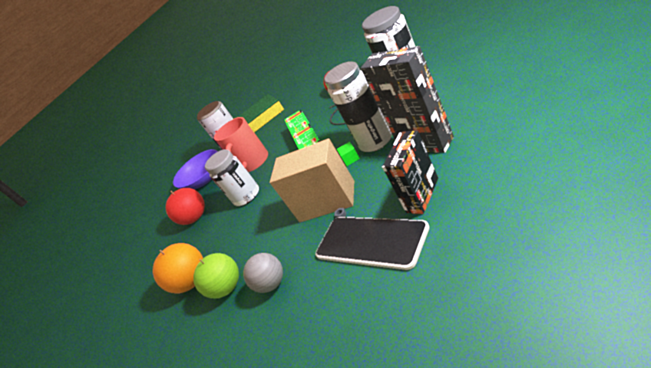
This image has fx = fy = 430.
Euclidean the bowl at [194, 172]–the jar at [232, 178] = 27.8 centimetres.
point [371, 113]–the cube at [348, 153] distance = 8.5 centimetres.
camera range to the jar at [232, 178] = 79.2 centimetres.
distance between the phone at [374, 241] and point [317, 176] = 13.2 centimetres.
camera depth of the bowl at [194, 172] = 103.0 centimetres.
